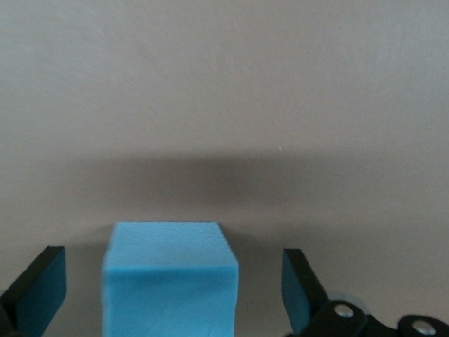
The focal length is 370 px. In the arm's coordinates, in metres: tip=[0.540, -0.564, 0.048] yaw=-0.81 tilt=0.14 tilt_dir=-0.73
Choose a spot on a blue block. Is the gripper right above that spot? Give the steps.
Blue block: at (170, 275)
Spot straight below the gripper: (175, 255)
Error right in the image ≈ -0.003 m
Error up in the image ≈ 0.001 m
Image right, in the arm's axes = (cos(yaw), sin(yaw)) = (cos(-0.81), sin(-0.81)) = (0.689, -0.724)
Image up, in the arm's axes = (-sin(yaw), cos(yaw)) = (0.724, 0.689)
Move = error right × image right + error up × image up = -0.003 × (0.689, -0.724) + 0.001 × (0.724, 0.689) = (-0.001, 0.003) m
Goal = tip + move = (0.540, -0.564) + (-0.001, 0.003) = (0.539, -0.561) m
Distance to move = √((-0.001)² + 0.003²) = 0.003 m
Lined up (within 0.02 m)? 0.003 < 0.02, so yes
